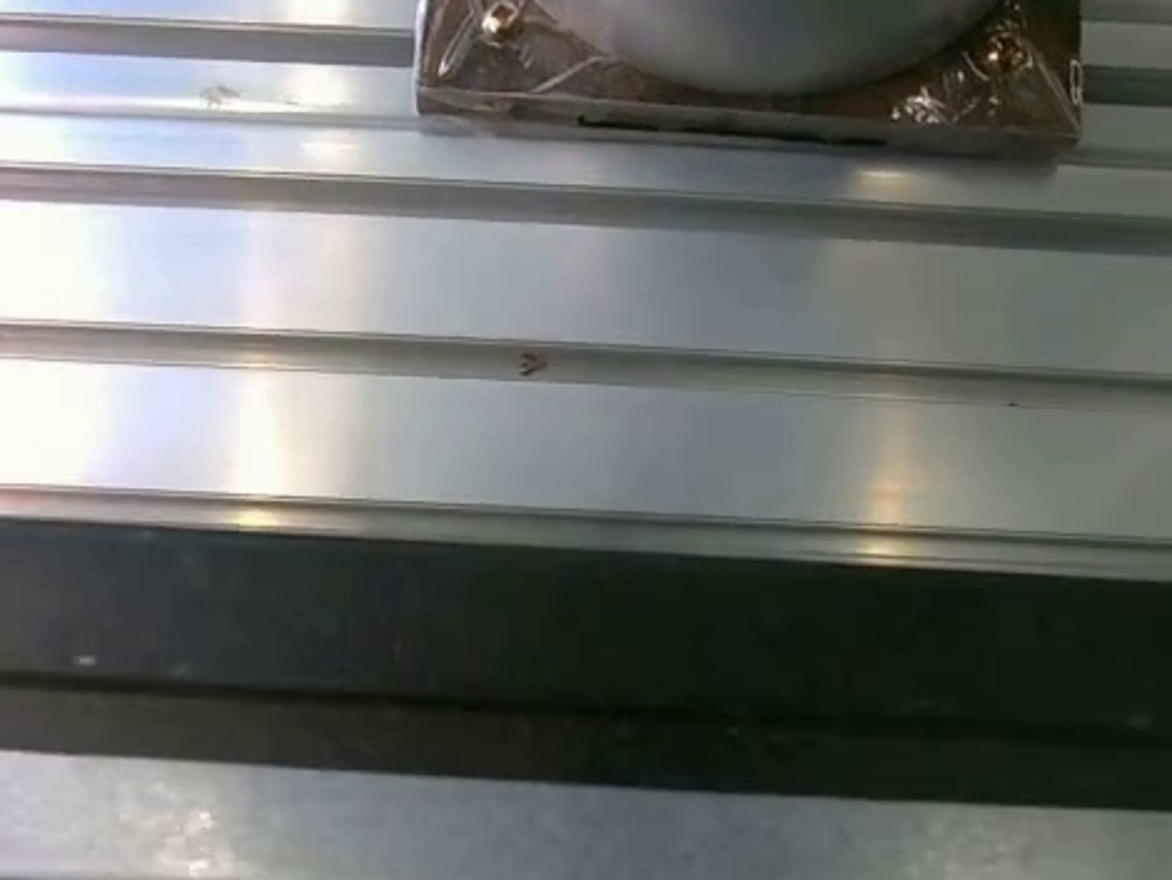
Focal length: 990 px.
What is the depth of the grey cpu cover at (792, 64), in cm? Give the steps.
Physical span ≈ 15.7 cm
Edge pixels: (420, 64), (1078, 64)
Apparent span = 1078 − 420 = 658 px
Depth = focal length × physical span ÷ apparent span = 990 × 15.7 ÷ 658 = 23.6 cm
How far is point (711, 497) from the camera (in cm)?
23.1
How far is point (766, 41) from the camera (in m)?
0.220
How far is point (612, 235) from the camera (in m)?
0.238
